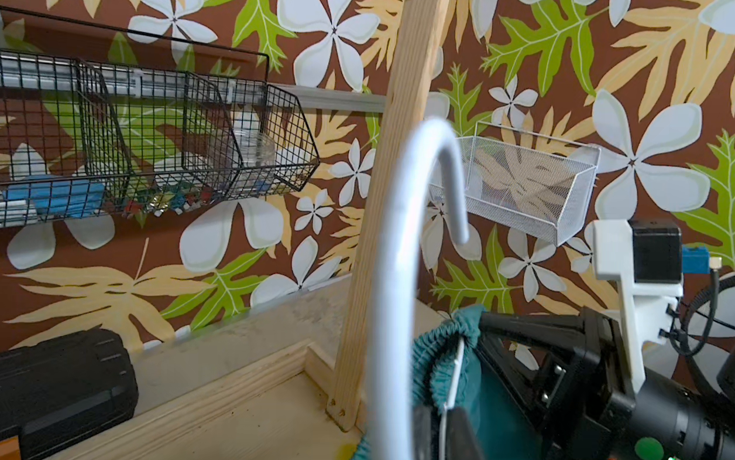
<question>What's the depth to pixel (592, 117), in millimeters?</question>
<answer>About 619 millimeters.</answer>
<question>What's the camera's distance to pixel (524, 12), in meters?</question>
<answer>About 0.676 meters.</answer>
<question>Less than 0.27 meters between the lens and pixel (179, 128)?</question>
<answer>Nope.</answer>
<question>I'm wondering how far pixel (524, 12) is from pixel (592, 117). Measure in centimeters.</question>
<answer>About 22.8 centimeters.</answer>
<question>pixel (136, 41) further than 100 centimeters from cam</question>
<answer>Nope.</answer>
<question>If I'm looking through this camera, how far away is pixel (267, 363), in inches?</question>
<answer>About 24.4 inches.</answer>
